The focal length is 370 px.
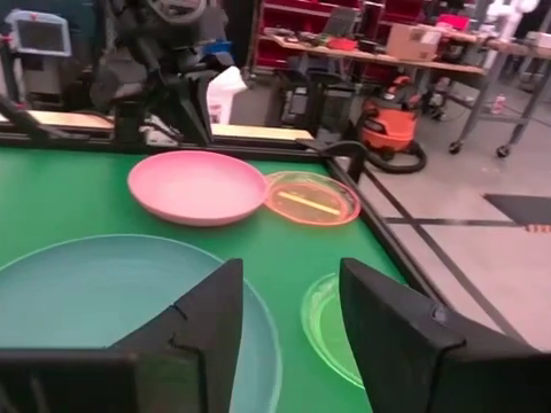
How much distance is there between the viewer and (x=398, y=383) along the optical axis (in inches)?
2.90

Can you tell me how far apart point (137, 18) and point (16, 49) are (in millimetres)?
2320

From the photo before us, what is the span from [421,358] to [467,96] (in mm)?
4087

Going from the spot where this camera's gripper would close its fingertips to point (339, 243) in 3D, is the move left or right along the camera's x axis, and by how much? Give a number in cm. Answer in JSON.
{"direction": "right", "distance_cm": 8.1}

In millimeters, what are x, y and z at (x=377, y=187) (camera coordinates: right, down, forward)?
(695, -130, 2614)

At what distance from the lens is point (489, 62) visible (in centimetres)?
318.6

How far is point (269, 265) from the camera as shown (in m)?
0.443

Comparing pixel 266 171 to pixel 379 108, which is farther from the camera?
pixel 379 108

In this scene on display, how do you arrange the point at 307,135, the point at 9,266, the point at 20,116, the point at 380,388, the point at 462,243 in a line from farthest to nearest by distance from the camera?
1. the point at 462,243
2. the point at 307,135
3. the point at 20,116
4. the point at 9,266
5. the point at 380,388

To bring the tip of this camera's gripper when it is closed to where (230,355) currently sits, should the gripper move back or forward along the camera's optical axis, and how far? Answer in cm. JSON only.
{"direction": "back", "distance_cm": 2.7}

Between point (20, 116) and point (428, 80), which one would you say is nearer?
point (20, 116)

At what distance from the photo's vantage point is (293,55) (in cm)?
341.3

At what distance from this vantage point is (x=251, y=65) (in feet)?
12.176

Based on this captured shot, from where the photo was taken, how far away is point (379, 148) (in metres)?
3.058

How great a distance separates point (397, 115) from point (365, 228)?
264.6cm

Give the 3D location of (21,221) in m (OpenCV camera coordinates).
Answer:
(-0.304, 0.018, 0.425)

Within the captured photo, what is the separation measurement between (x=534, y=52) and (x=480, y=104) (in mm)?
531

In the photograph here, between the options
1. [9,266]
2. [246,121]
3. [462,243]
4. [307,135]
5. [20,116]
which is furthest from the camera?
[246,121]

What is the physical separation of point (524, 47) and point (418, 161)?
1.196 meters

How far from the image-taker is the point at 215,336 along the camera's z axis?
6.7 centimetres

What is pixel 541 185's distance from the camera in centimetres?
310.9

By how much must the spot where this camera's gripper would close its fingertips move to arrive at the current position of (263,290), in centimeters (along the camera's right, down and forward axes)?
(-1.8, 7.3, 29.6)

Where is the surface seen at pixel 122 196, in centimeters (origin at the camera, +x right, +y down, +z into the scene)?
(-21.5, -1.4, 51.0)

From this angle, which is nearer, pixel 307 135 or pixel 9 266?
pixel 9 266

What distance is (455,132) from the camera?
3.952 metres

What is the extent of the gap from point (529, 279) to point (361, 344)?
229.6cm

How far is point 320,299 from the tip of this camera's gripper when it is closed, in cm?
31.0
